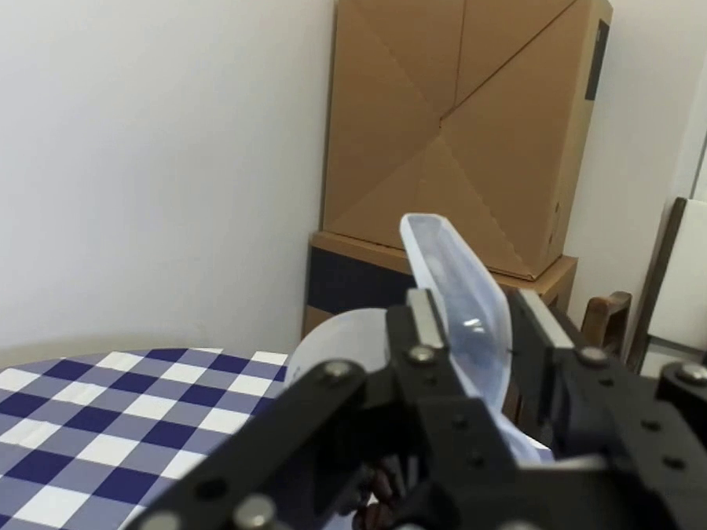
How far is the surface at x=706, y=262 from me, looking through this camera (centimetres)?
120.1 cm.

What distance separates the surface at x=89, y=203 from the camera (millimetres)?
805 mm.

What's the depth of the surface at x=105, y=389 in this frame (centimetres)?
70.7 cm.

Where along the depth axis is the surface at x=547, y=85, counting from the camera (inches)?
42.0 in.

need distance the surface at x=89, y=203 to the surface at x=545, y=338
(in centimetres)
79.1 cm.

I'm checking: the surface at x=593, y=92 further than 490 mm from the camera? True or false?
True.

